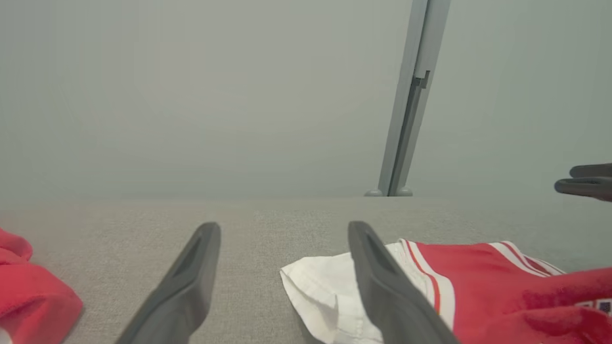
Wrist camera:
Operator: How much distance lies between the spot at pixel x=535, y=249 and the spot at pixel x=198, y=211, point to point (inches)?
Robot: roughly 14.6 inches
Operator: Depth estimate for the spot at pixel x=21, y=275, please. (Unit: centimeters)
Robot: Somewhere near 19.3 centimeters.
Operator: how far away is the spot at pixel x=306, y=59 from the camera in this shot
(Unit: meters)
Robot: I'd say 0.626 meters.
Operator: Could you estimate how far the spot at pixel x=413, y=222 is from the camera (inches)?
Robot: 15.2 inches or so.
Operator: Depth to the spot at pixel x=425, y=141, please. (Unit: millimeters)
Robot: Roughly 746 millimeters from the viewpoint.
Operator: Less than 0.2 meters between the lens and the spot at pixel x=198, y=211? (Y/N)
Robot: N
